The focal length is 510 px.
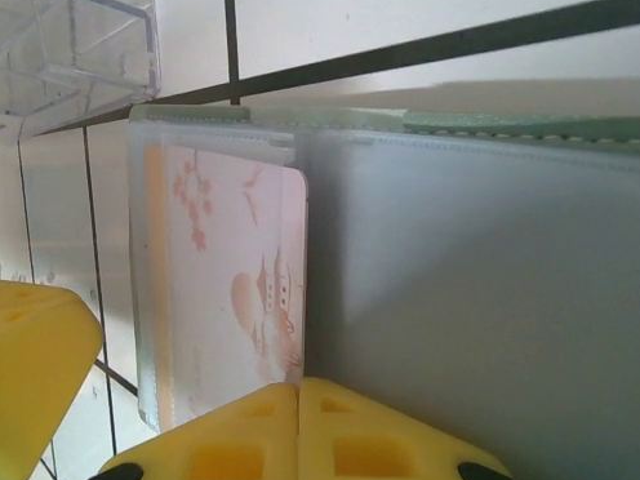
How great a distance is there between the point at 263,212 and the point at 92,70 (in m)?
0.12

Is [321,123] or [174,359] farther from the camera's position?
[174,359]

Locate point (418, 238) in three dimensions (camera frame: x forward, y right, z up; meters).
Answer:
(0.076, 0.014, 0.000)

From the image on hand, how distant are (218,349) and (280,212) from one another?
0.04 metres

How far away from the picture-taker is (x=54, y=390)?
11.2 cm

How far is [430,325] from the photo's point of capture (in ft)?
0.26

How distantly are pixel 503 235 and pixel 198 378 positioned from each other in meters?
0.08

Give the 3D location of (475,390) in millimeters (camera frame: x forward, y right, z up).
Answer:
(74, 22, -21)

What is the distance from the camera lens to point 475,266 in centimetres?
7.2

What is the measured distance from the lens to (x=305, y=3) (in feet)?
0.32

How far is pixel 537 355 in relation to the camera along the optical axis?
0.221 feet

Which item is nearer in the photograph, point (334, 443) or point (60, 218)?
point (334, 443)

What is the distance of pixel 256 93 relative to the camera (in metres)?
0.11

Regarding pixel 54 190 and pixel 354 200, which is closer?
pixel 354 200

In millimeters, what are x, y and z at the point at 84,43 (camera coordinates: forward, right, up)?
(173, -83, 70)

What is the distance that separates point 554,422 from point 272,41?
85 millimetres

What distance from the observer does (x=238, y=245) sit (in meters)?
0.10

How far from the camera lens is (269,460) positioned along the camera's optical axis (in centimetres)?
6.6

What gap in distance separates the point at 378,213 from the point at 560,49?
0.108 ft

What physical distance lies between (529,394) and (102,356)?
0.18m

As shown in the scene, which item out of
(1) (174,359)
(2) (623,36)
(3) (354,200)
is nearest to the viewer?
(2) (623,36)

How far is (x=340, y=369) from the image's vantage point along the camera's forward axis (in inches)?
3.58

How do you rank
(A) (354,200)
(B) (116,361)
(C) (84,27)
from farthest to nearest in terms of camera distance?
(B) (116,361)
(C) (84,27)
(A) (354,200)
